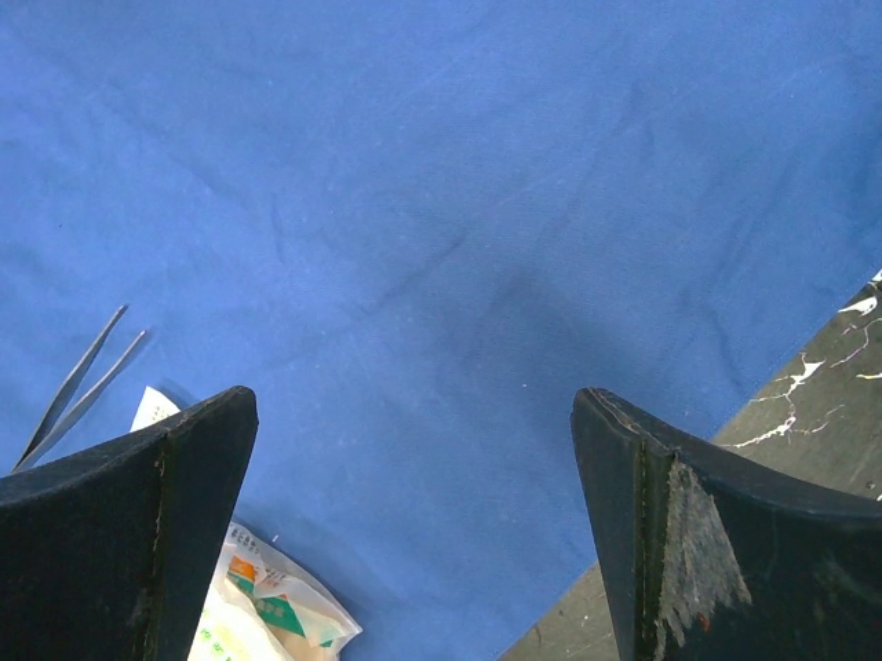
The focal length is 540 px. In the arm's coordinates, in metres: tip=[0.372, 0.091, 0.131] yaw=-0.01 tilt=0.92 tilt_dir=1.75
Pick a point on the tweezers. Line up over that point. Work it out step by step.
Tweezers: pixel (53, 427)
Going straight down, the gripper lands at: (470, 375)
Offset right in the picture ≈ -0.237 m
Offset up in the picture ≈ -0.033 m
Picture right, in the arm's axes = (cos(yaw), sin(yaw)) = (cos(-0.01), sin(-0.01)) = (1.000, -0.010)
Picture up, in the arm's axes = (-sin(yaw), cos(yaw)) = (0.010, 1.000)
Move = offset right * picture right + offset up * picture up = -0.237 * (1.000, -0.010) + (-0.033) * (0.010, 1.000) = (-0.237, -0.031) m
Target = tip + move = (0.372, 0.091) + (-0.237, -0.031) = (0.135, 0.060) m
Distance to move = sqrt((-0.237)^2 + (-0.031)^2) = 0.239 m
Lined up to begin with (within 0.02 m)? 0.239 >= 0.02, so no
